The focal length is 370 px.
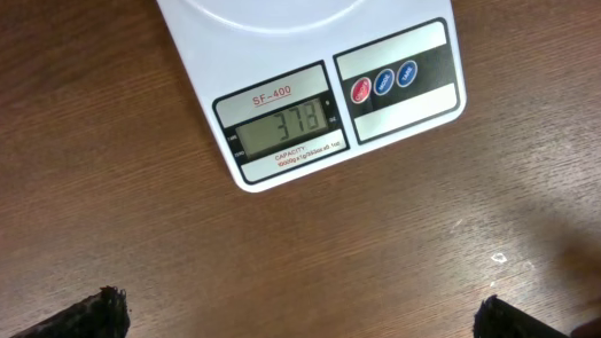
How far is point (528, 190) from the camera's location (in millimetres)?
263

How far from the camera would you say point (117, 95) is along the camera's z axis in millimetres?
231

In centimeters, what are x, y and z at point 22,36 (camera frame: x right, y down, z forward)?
(-16.1, -7.7, 22.1)

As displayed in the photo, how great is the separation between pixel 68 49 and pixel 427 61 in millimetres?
212

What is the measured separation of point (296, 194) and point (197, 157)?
6.8cm

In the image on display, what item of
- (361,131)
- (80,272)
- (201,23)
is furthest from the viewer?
(80,272)

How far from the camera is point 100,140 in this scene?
23.5 cm

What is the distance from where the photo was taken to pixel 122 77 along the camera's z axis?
22.9 centimetres

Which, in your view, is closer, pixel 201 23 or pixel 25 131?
pixel 201 23

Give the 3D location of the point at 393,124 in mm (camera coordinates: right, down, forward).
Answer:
(58, -27, 229)

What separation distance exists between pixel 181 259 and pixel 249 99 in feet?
0.40

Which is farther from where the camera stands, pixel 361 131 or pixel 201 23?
pixel 361 131

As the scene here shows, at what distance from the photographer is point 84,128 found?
0.764 ft

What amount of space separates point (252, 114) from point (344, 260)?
12.2 cm

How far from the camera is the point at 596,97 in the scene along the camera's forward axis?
0.25m

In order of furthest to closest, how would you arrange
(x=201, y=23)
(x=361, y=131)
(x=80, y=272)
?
(x=80, y=272)
(x=361, y=131)
(x=201, y=23)

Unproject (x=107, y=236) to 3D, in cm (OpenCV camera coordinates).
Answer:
(-12.8, 4.5, 24.7)

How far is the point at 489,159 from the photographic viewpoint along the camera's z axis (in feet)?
0.84

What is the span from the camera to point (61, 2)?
0.22 m

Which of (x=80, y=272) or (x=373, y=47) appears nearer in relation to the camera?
(x=373, y=47)

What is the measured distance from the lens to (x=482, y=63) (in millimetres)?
243

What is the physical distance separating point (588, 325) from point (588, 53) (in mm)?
214

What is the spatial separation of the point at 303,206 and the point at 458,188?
110 mm
